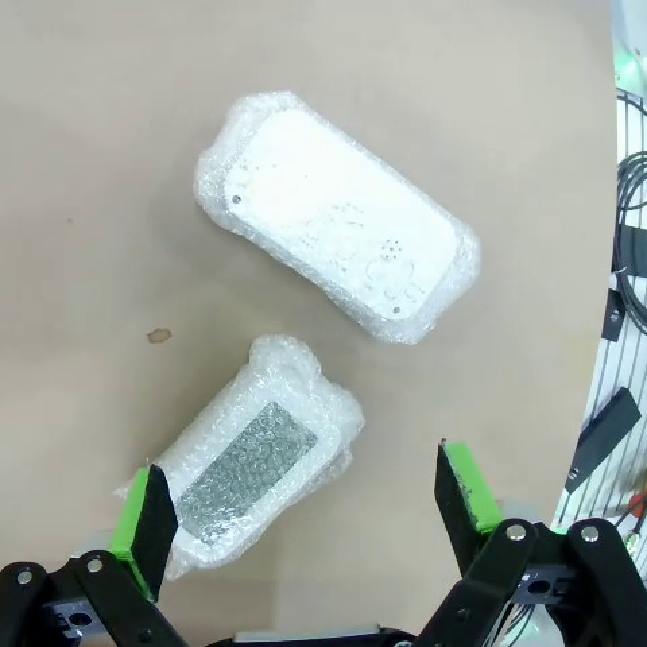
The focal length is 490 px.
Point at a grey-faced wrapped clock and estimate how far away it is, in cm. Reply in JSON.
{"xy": [247, 465], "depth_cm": 29.5}
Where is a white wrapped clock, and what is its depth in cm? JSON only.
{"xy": [334, 217], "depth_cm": 26.3}
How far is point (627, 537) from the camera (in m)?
0.532
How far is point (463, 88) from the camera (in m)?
0.300
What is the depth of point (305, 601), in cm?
38.7
